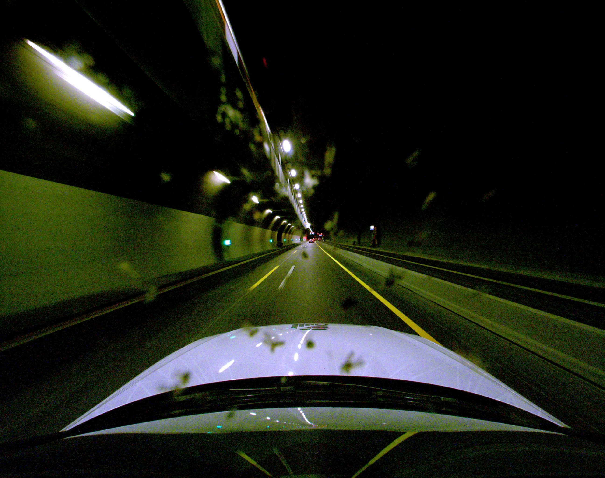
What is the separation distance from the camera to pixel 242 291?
661 centimetres

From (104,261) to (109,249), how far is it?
446 millimetres

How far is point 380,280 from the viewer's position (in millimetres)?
8026

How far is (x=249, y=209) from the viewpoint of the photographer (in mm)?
21023

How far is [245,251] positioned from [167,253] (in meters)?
12.0

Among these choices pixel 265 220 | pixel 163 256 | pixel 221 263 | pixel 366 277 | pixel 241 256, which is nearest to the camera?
pixel 366 277

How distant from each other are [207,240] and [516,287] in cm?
1478

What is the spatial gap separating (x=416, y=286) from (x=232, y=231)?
15.9 m

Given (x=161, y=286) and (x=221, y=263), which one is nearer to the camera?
(x=161, y=286)

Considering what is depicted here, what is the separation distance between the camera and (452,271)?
32.5ft

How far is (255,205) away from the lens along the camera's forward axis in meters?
21.8

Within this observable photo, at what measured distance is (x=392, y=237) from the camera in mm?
28365

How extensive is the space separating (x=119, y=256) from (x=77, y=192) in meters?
2.40

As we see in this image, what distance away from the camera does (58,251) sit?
19.2 ft

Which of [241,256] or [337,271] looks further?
[241,256]

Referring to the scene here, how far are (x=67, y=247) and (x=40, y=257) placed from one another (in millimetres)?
659

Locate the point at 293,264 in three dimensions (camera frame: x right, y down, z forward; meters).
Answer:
(-0.78, 1.60, 13.95)

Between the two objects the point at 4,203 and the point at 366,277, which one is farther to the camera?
the point at 366,277

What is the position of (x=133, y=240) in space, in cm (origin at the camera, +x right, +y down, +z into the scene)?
(-644, 9, 841)

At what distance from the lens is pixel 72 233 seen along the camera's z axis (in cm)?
619

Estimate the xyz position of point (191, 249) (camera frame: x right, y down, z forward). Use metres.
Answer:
(-6.34, 0.66, 12.49)

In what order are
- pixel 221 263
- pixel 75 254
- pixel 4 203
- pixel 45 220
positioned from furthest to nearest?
1. pixel 221 263
2. pixel 75 254
3. pixel 45 220
4. pixel 4 203

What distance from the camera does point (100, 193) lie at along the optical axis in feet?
22.3
